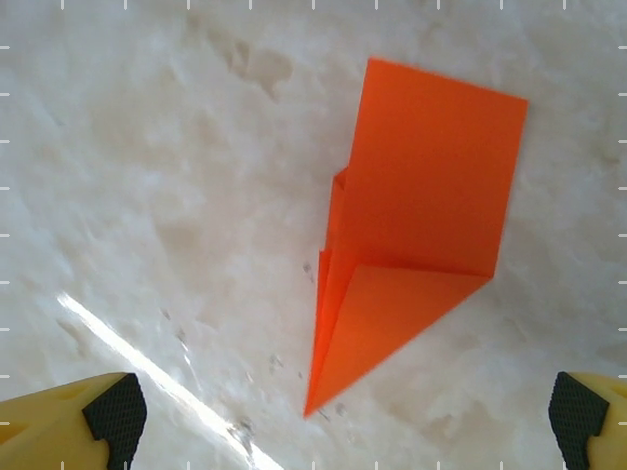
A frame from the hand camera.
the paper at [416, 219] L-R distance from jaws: 1.5 in right.
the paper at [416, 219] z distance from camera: 9.2 in.
